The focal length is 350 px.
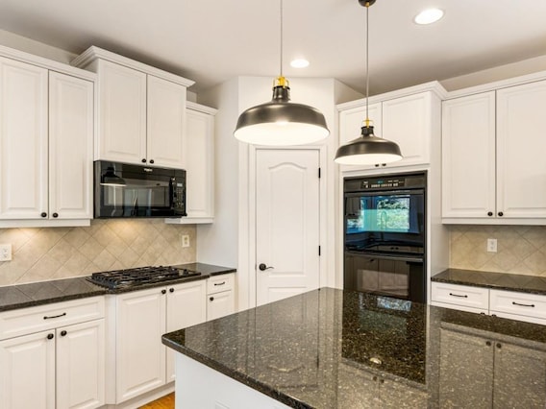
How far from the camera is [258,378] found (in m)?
1.07

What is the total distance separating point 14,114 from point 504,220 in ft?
11.5

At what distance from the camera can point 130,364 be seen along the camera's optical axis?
2429 mm

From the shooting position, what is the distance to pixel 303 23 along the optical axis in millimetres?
2356

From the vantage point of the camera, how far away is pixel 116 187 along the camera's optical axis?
2.56 metres

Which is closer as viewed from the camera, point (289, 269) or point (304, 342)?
point (304, 342)

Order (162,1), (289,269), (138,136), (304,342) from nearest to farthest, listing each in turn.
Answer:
(304,342)
(162,1)
(138,136)
(289,269)

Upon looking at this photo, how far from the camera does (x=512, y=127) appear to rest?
2.74 metres

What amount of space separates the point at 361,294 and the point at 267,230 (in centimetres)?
125

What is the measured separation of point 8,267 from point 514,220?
365 centimetres

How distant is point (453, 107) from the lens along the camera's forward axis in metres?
2.98

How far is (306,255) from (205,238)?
1041mm

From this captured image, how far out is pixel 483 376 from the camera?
1.11 meters

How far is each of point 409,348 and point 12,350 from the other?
207 cm

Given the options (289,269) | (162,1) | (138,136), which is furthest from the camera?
(289,269)

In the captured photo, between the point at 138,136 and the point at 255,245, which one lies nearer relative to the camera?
the point at 138,136

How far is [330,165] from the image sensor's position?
10.5 ft

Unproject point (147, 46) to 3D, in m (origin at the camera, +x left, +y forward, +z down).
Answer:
(0.95, 2.66, -1.20)

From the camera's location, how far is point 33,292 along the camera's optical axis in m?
2.20

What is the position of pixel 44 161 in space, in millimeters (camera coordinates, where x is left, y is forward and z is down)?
(1498, 2274, -281)

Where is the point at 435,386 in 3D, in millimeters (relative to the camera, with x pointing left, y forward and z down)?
(-470, 1039, 526)

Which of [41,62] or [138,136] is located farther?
[138,136]

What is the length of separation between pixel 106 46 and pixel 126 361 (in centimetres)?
231
